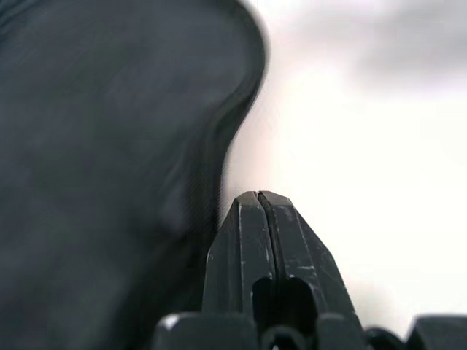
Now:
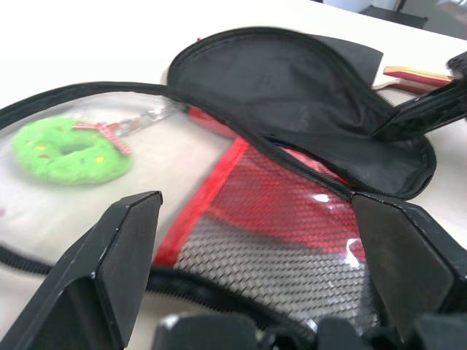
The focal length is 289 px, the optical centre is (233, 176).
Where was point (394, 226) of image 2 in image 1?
on the gripper
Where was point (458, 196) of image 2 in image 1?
out of view
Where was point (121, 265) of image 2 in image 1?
on the gripper
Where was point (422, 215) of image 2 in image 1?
on the gripper
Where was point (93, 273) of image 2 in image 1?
on the gripper
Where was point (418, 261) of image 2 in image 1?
on the gripper
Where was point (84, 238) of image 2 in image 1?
on the gripper
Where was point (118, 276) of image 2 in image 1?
on the gripper
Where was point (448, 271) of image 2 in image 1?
on the gripper
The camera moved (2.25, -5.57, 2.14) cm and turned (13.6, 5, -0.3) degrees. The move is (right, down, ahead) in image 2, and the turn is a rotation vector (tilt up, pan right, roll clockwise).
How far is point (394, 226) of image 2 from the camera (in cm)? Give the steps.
Match in image 1: it moves with the camera, so can't triangulate
Depth by eye ≈ 7.8 cm
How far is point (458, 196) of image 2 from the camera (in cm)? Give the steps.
Match in image 1: out of view, so can't triangulate
Depth by eye ≈ 22.1 cm
